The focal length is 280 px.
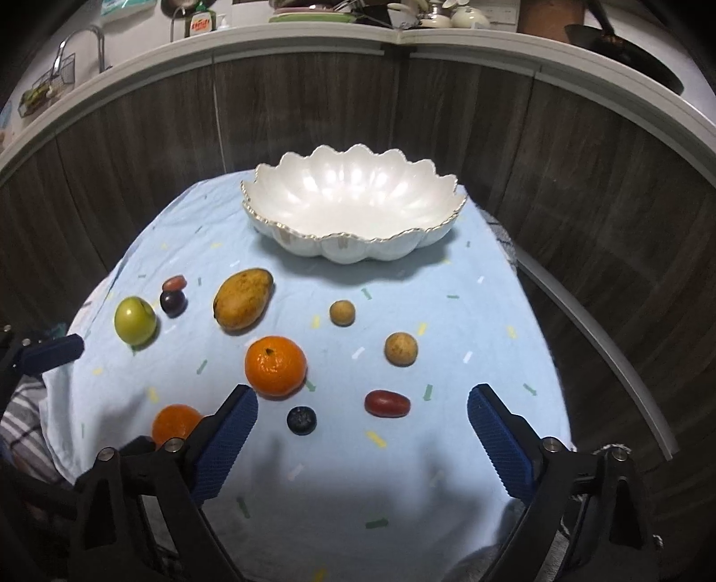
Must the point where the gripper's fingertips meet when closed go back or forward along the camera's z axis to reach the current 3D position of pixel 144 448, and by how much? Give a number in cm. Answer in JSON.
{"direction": "back", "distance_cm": 3.9}

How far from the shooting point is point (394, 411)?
189 millimetres

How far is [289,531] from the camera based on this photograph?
13.2cm

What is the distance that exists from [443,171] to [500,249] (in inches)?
12.34

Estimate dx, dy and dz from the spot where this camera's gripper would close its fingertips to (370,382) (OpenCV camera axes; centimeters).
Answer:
(0.6, 2.3, 8.4)

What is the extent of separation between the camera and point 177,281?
0.864 ft

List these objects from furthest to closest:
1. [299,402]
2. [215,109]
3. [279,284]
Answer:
1. [215,109]
2. [279,284]
3. [299,402]

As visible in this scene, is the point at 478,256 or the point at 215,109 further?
the point at 215,109

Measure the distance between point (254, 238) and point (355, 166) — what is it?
213 millimetres

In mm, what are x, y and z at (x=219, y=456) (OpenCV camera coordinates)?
(-48, 50, 74)

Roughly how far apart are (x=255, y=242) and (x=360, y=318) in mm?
181

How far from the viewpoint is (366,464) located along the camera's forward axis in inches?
6.63

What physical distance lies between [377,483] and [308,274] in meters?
0.218

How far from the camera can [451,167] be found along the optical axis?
52.2 cm

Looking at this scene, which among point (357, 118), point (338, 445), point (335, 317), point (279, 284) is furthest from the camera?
point (357, 118)

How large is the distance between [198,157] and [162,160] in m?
0.087

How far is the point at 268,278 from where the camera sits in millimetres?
261

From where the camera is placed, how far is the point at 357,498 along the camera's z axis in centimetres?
15.2

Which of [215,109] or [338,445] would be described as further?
[215,109]

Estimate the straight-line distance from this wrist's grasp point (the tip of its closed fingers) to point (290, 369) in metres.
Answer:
0.078

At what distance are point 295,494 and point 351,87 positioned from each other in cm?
74.4

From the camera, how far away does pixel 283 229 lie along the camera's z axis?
237 millimetres

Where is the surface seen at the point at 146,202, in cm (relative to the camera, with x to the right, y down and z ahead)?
(-50.2, -24.5, 46.0)

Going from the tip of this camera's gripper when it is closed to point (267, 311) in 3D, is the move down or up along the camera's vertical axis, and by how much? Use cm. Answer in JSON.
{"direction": "up", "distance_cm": 3.3}

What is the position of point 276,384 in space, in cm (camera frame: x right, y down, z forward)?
(-6.0, 5.4, 18.3)

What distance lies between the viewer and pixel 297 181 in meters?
0.396

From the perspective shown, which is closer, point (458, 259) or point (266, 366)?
point (266, 366)
